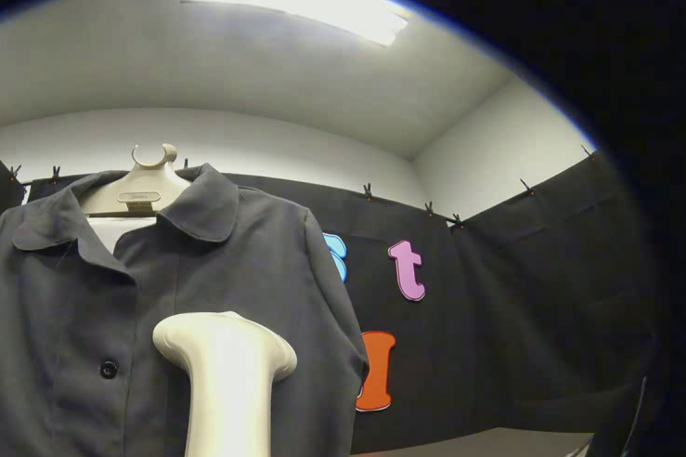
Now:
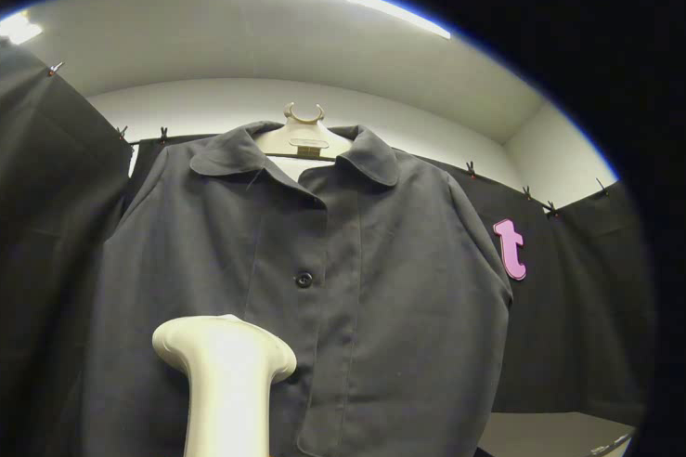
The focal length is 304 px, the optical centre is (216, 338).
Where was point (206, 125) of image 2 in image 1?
[100, 162]
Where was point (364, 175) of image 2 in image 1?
[185, 233]
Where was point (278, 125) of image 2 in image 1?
[120, 174]
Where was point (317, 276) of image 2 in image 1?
[123, 365]
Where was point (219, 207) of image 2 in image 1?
[32, 288]
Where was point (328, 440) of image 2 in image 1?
out of view
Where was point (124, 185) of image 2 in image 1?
hidden
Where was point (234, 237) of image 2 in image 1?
[42, 322]
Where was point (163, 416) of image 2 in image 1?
out of view
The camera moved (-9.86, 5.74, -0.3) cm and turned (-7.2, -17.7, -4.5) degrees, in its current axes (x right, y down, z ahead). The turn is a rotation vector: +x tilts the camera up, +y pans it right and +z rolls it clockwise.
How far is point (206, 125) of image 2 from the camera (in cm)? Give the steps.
Match in image 1: (100, 162)
Lens distortion: too large to triangulate
Depth by eye ~ 169.4 cm
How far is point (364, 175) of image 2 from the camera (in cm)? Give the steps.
Match in image 1: (185, 233)
Lens distortion: too large to triangulate
Depth by eye ~ 26.4 cm
